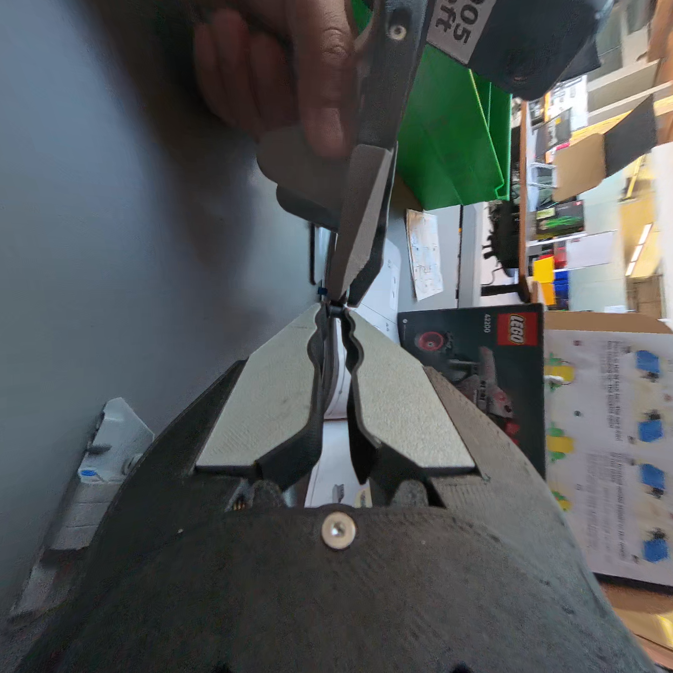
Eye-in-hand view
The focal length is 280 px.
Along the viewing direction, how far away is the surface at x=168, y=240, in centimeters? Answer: 14.4 centimeters
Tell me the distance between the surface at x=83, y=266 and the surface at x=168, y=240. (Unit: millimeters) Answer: 38 millimeters
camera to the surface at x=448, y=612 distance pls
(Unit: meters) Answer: 0.041 meters
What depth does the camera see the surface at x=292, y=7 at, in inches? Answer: 4.2 inches
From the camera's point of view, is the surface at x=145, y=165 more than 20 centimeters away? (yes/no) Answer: No
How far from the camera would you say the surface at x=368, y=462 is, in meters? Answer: 0.072 meters
